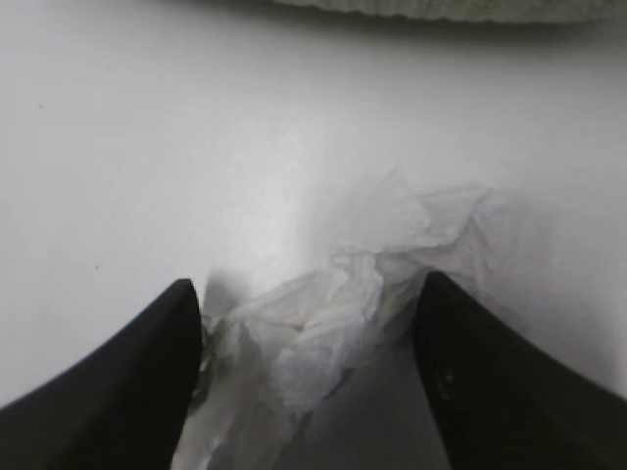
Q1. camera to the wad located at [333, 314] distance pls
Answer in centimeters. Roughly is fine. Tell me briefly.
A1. Roughly 11 cm from the viewpoint.

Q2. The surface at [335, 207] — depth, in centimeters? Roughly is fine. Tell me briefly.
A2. Looks like 12 cm.

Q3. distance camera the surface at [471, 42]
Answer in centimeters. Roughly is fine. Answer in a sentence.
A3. I'd say 11 cm.

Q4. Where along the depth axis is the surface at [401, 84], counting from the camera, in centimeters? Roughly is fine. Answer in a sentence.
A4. I'd say 12 cm.

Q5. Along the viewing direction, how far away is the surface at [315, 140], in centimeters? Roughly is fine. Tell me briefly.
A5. 12 cm or so.

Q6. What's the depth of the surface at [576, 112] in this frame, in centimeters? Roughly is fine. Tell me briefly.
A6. Estimated at 11 cm.

